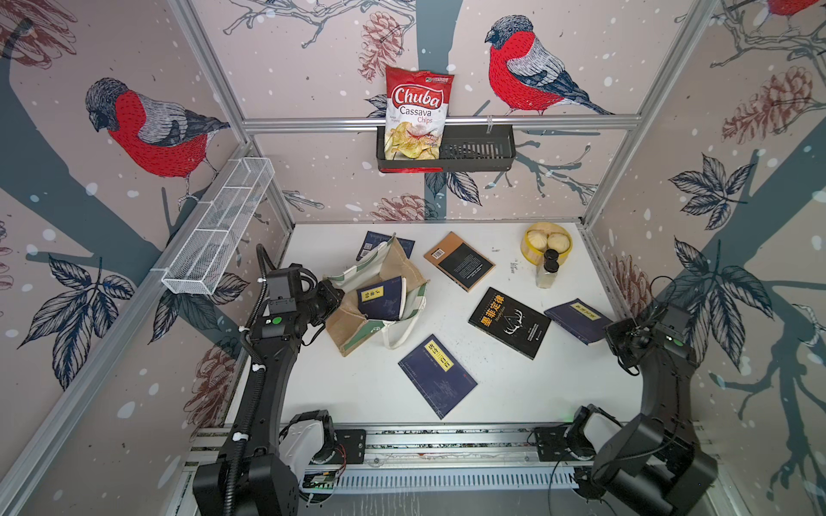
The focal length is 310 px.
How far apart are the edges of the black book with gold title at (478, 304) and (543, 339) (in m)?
0.211
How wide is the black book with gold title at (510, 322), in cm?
14.4
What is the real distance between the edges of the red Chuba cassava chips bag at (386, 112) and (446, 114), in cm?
16.9
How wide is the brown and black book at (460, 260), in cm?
21.9
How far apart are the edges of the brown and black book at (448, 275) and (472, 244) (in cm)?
15.7
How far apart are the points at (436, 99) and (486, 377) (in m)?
0.770
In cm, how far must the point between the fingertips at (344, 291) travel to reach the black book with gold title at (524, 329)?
53.1
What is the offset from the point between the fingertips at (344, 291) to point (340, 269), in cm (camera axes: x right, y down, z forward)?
-0.4, -5.8, -2.3
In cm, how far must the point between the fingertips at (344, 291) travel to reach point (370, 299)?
16.8
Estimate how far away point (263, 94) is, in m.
0.900
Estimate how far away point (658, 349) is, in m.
0.545
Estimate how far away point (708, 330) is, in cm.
74.3
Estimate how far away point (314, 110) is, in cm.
92.8
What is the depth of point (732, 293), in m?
0.679
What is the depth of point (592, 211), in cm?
122.5
